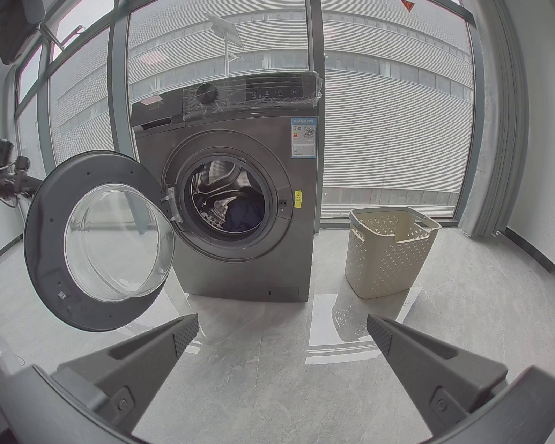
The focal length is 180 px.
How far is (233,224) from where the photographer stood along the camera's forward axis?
0.690m

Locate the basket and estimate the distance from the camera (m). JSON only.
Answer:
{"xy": [389, 247], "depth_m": 0.611}

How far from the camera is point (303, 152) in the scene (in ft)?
1.592

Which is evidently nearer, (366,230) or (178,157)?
(178,157)

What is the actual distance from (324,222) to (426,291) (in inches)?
33.16

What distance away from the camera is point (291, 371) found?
495 millimetres

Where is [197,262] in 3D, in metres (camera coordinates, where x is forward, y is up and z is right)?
(0.700, -0.166, -0.329)

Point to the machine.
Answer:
(235, 195)

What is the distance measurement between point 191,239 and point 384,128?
1.371 meters

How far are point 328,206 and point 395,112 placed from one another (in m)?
0.852

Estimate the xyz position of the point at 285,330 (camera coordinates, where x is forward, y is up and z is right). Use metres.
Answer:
(0.644, -0.425, 0.030)

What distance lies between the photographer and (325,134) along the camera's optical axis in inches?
44.27

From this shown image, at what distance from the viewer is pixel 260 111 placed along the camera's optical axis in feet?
1.440

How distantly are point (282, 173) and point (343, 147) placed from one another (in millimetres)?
862

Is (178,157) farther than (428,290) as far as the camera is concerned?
No

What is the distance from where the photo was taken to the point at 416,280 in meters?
0.814

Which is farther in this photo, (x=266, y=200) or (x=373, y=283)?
(x=373, y=283)

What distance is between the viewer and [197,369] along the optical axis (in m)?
0.490

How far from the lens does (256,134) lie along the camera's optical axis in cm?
47.2
